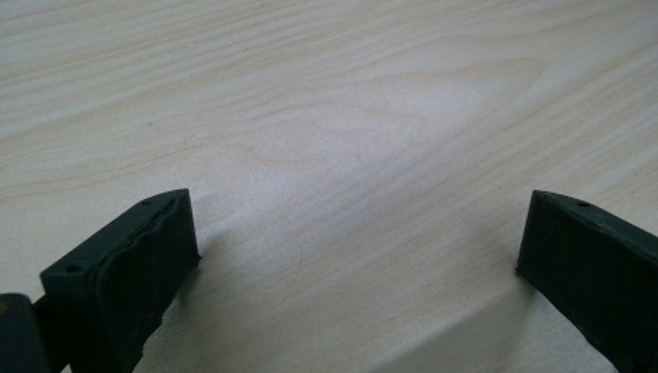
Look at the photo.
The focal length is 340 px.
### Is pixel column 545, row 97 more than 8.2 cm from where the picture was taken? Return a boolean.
True

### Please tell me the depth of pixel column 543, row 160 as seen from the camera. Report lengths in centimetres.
11.7

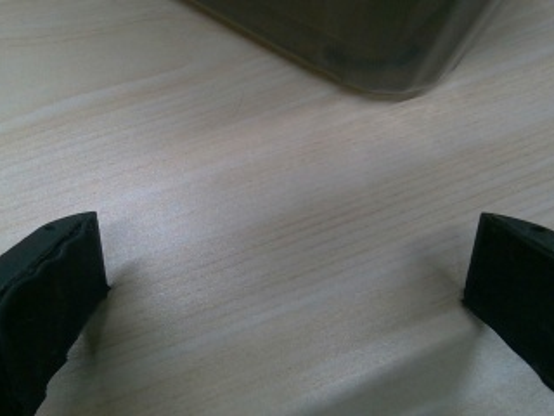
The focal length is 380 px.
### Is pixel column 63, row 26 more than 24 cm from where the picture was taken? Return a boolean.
False

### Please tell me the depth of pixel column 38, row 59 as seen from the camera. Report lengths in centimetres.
13.2

